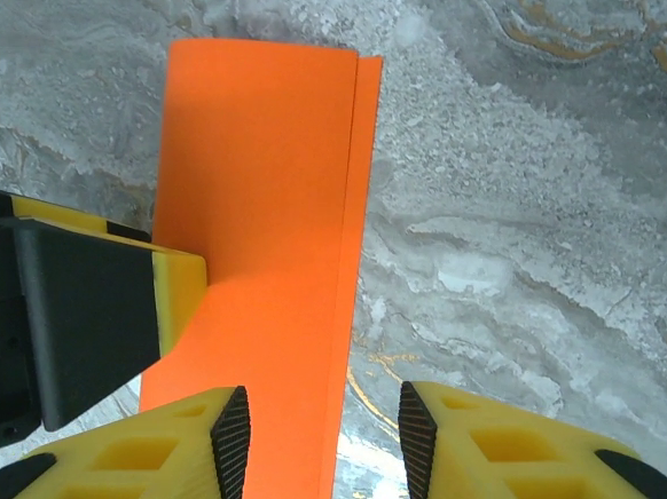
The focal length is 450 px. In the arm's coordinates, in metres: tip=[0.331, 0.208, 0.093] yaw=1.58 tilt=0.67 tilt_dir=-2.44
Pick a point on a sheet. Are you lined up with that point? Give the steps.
Sheet: pixel (260, 180)
Going straight down, the gripper lands at: (420, 342)
Gap right in the picture ≈ -0.060 m
Gap up in the picture ≈ 0.065 m
Picture right, in the arm's axes = (cos(yaw), sin(yaw)) = (cos(1.58), sin(1.58)) = (-0.009, 1.000)
Picture up, in the arm's axes = (-sin(yaw), cos(yaw)) = (-1.000, -0.009)
Move = gap right × picture right + gap up × picture up = -0.060 × (-0.009, 1.000) + 0.065 × (-1.000, -0.009) = (-0.064, -0.061) m
Target = tip + move = (0.331, 0.208) + (-0.064, -0.061) = (0.267, 0.147) m
Distance to move = √((-0.064)² + (-0.061)²) = 0.088 m
Lined up (within 0.02 m)? 0.088 ≥ 0.02, so no
